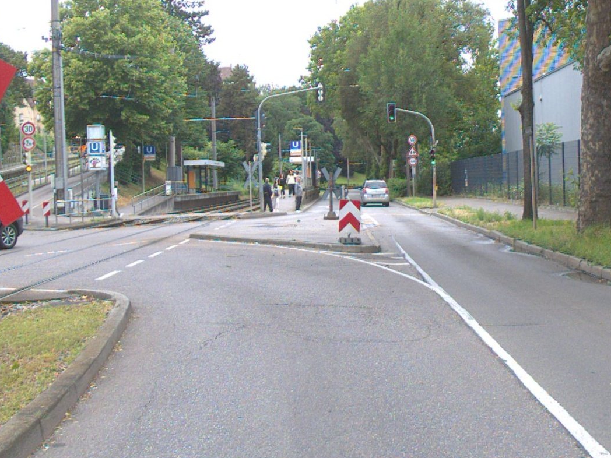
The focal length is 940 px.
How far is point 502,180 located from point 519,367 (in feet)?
150

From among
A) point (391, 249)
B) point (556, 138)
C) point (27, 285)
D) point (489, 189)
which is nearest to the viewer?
point (27, 285)

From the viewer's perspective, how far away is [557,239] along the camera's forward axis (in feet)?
68.2

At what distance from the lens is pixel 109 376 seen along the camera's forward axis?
24.7 feet

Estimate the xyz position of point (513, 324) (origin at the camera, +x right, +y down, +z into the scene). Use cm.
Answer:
(233, 102, 1046)

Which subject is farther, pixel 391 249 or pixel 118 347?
pixel 391 249

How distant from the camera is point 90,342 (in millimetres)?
8462

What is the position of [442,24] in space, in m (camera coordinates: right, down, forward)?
(10.64, -15.13, 72.16)

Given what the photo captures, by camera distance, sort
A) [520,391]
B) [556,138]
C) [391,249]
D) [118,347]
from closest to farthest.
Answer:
[520,391], [118,347], [391,249], [556,138]

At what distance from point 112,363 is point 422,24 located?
68651 mm

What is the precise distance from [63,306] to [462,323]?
4994 mm

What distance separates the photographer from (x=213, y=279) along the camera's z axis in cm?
1521

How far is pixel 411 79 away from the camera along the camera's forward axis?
215ft

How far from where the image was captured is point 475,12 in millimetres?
74823

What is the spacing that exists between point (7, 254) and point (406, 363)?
17.3 m

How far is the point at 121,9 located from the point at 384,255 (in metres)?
43.2

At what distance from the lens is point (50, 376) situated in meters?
6.97

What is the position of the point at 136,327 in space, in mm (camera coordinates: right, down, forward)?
(-1754, 972, 9993)

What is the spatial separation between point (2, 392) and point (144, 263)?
38.7ft

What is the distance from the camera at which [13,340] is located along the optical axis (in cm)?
884

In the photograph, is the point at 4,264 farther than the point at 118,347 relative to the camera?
Yes

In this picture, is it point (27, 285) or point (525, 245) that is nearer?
point (27, 285)

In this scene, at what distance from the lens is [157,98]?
5987 centimetres
